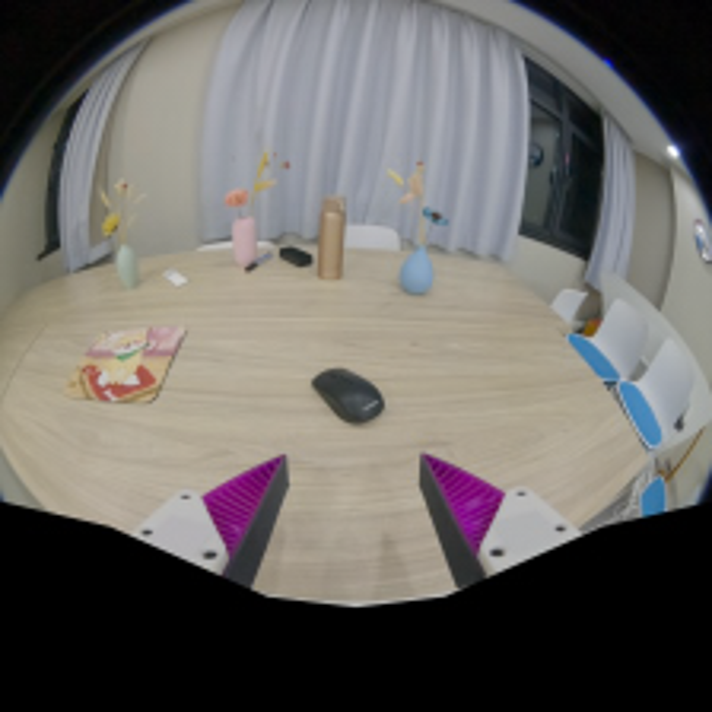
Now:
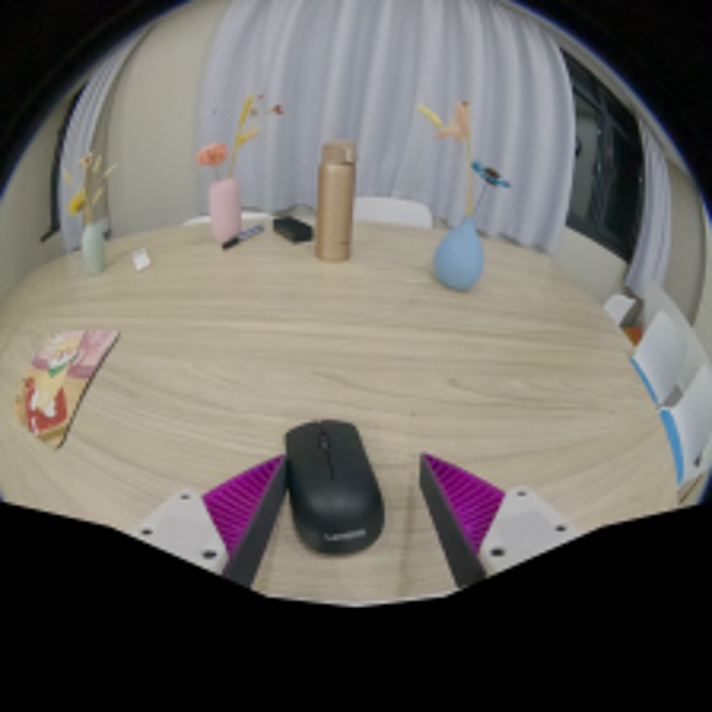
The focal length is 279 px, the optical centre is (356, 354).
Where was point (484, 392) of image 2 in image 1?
[432, 349]
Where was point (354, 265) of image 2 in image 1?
[345, 282]
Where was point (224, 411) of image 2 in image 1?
[287, 362]
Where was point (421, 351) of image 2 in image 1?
[393, 330]
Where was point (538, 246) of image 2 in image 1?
[494, 255]
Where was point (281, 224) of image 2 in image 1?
[285, 252]
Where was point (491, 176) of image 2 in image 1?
[435, 218]
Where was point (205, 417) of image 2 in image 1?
[276, 365]
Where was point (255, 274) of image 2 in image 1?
[280, 290]
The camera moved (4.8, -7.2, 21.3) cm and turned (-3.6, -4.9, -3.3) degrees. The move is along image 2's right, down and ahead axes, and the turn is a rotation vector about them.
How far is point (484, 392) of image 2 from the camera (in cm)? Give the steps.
Same point in image 1: (432, 349)
Lens distortion: too large to triangulate
Depth by eye ≈ 27.5 cm
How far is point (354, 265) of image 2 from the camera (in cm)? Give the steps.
Same point in image 1: (345, 282)
Lens distortion: small
With the camera's turn undone = (345, 282) rotated by (3.6, 4.9, 3.3) degrees = (374, 263)
Parallax in x = 374 - 354 = 20 px
Pixels from centre = 374 - 356 = 18 px
Depth = (focal length * move right - pixels from centre * move ahead) / parallax = (279 * 4.8 - 18 * 21.3) / 20 = (1339.2 - 383.4) / 20 = 955.8 / 20 = 47.8 cm
